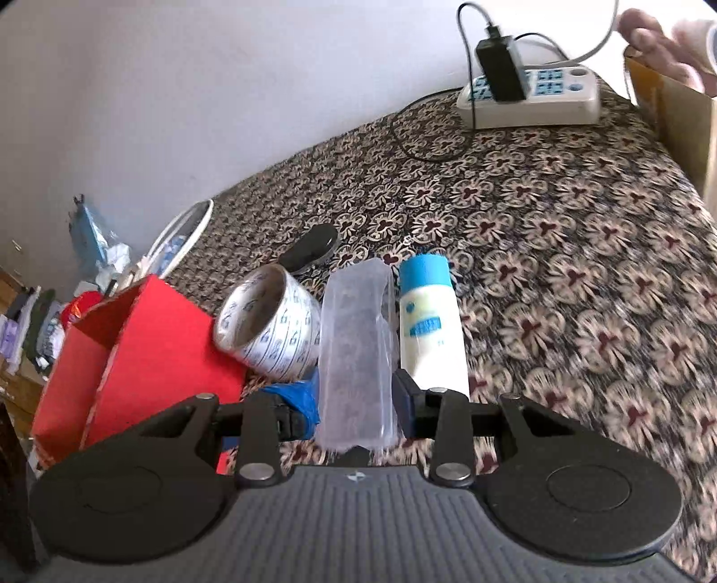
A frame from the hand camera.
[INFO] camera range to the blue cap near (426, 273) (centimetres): 22.8
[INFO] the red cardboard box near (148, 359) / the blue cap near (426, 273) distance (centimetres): 21.3
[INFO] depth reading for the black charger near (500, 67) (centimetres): 24.3
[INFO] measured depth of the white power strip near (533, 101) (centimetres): 25.9
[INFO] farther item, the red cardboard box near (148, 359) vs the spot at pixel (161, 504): red cardboard box near (148, 359)
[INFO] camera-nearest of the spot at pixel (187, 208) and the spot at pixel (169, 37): spot at pixel (169, 37)
